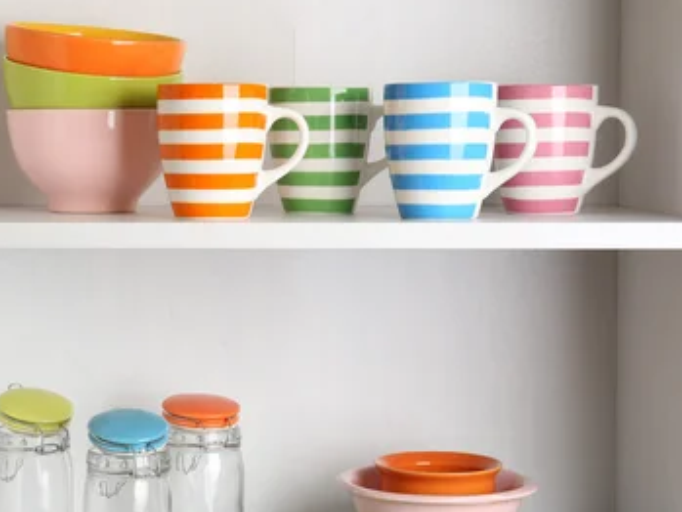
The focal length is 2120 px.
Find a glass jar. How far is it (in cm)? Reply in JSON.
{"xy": [127, 505], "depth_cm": 184.0}
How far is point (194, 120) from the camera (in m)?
1.740
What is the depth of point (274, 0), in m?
1.977
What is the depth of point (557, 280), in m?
1.990
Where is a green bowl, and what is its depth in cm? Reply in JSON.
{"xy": [77, 88], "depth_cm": 181.3}
